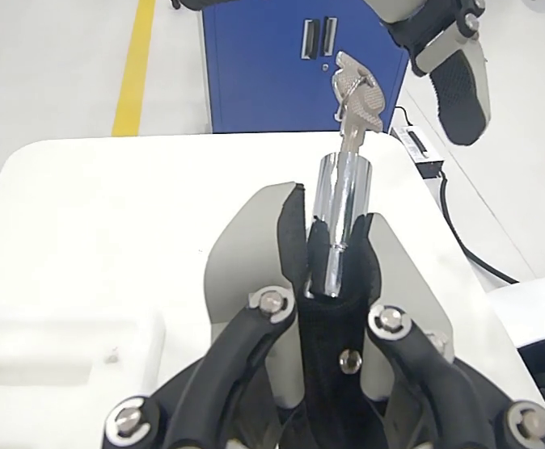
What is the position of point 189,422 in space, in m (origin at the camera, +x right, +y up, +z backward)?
(-0.014, -0.035, -0.070)

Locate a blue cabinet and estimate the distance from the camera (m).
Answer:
(291, 65), 1.137 m

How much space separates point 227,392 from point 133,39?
2.443 meters

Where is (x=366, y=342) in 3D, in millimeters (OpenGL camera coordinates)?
(21, -27, -86)

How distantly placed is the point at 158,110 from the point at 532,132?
1.887m

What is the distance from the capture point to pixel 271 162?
1.974 feet

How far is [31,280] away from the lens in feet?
1.489

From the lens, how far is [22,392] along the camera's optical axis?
35.0 centimetres

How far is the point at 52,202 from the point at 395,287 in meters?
0.540

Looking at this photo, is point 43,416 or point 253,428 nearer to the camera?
point 253,428

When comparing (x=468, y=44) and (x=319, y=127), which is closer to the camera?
(x=468, y=44)

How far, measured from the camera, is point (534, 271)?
1.304 metres

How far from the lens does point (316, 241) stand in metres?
0.115

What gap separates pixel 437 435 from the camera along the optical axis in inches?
2.54

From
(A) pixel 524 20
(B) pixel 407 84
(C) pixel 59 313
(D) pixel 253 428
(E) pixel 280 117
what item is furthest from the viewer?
(A) pixel 524 20

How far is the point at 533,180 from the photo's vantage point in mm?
1629

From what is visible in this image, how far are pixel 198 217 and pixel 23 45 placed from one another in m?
2.125

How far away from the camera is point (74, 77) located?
189.3cm
